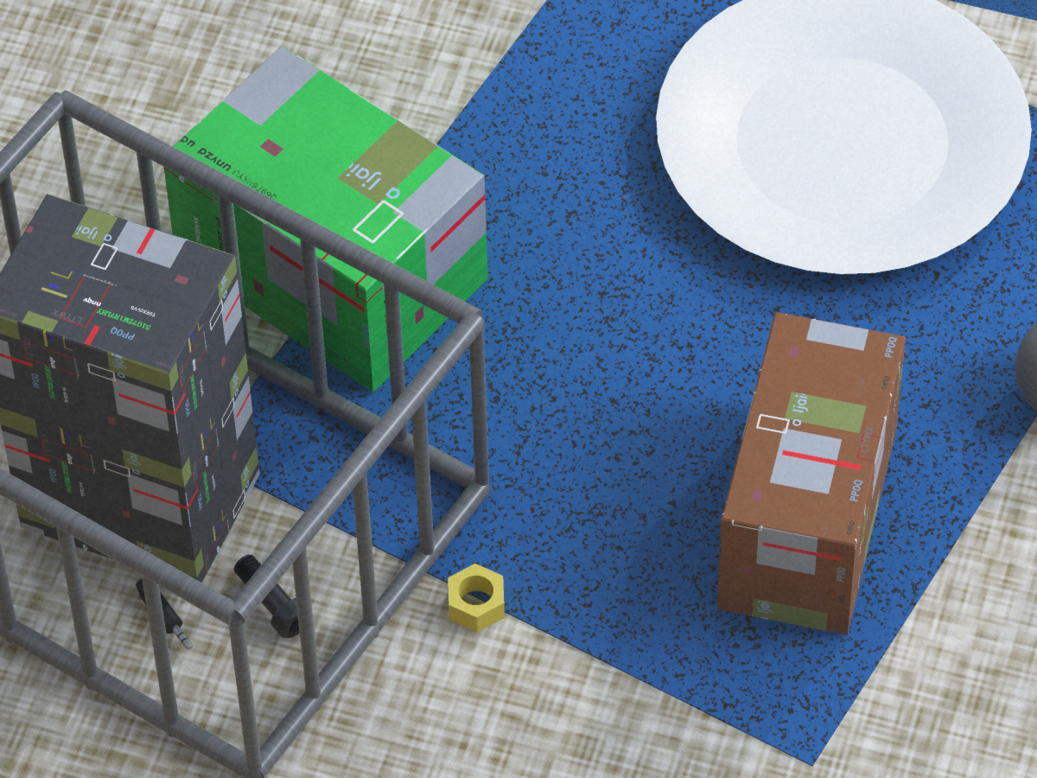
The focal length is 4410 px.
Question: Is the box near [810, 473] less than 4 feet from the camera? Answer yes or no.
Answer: no

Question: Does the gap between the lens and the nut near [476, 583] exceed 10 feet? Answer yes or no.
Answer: no

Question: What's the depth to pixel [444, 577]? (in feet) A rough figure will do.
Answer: 7 feet

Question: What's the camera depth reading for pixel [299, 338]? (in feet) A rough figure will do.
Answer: 7 feet

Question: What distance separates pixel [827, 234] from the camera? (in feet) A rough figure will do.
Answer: 7 feet

